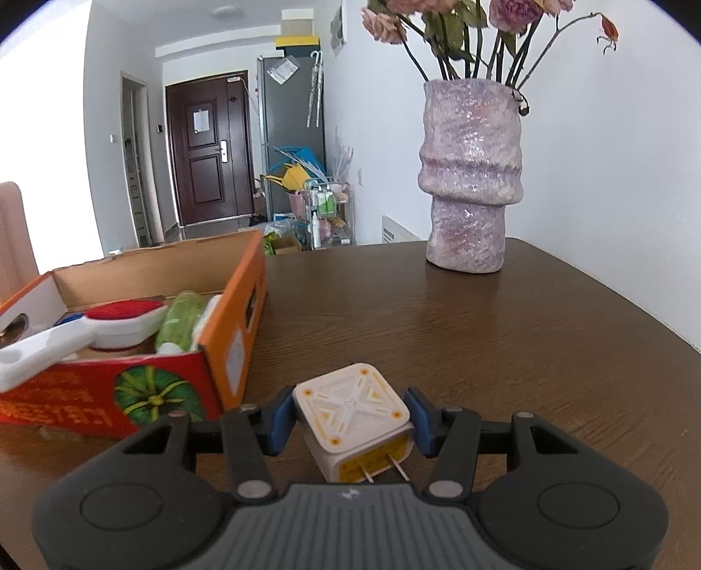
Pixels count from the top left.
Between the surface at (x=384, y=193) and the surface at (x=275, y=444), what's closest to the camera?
surface at (x=275, y=444)
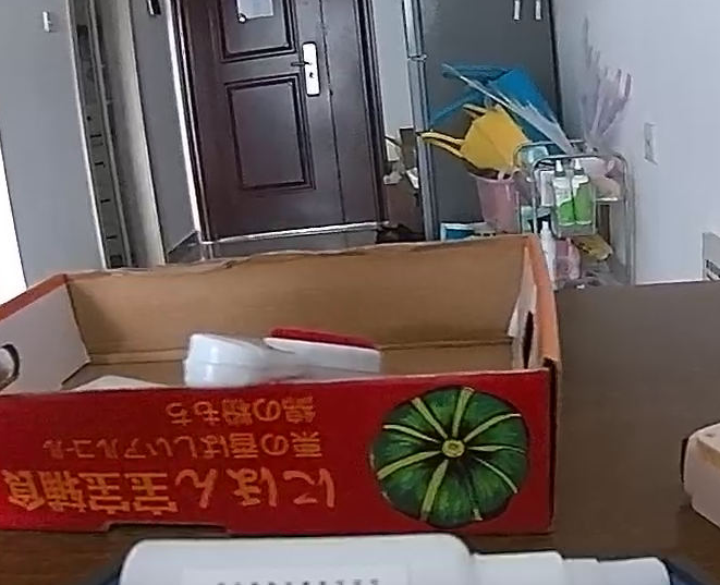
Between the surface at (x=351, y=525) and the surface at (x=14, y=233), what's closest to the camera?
surface at (x=351, y=525)
